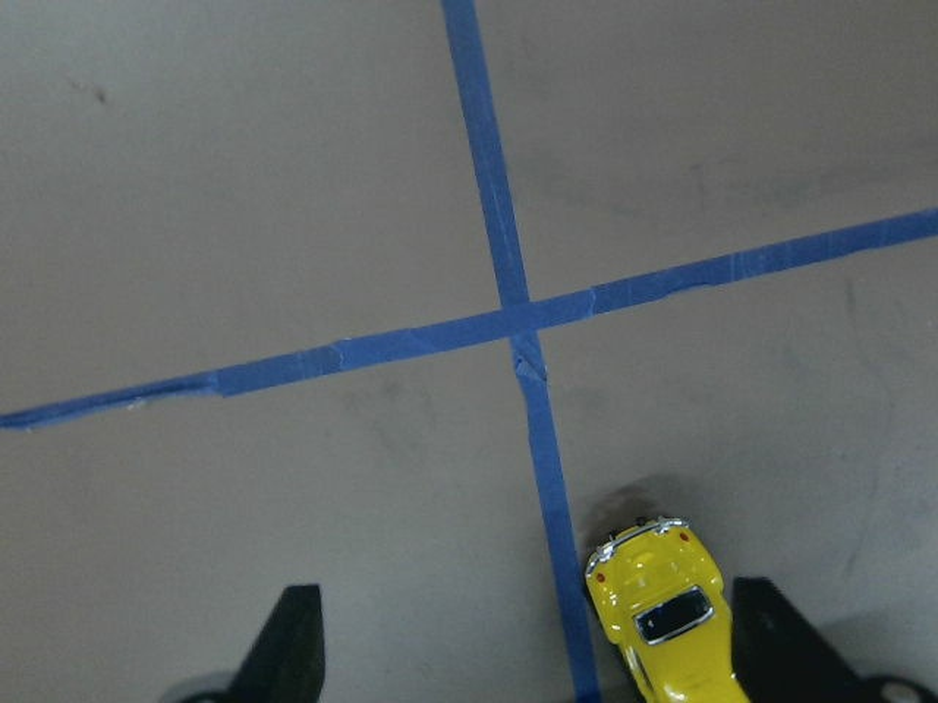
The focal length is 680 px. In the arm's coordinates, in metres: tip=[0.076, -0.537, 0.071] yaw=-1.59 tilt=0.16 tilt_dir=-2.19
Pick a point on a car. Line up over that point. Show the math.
Car: pixel (652, 577)
Where the gripper would land: (472, 464)
Offset right in the image ≈ 0.059 m
Offset up in the image ≈ -0.036 m
Image right, in the arm's axes = (cos(yaw), sin(yaw)) = (cos(-1.59), sin(-1.59)) = (-0.019, -1.000)
Image up, in the arm's axes = (-sin(yaw), cos(yaw)) = (1.000, -0.019)
Move = offset right · image right + offset up · image up = 0.059 · (-0.019, -1.000) + (-0.036) · (1.000, -0.019) = (-0.037, -0.058) m
Goal = tip + move = (0.076, -0.537) + (-0.037, -0.058) = (0.039, -0.595) m
Length of the move = √((-0.037)² + (-0.058)²) = 0.069 m
Lined up already (within 0.02 m)? 0.069 ≥ 0.02, so no
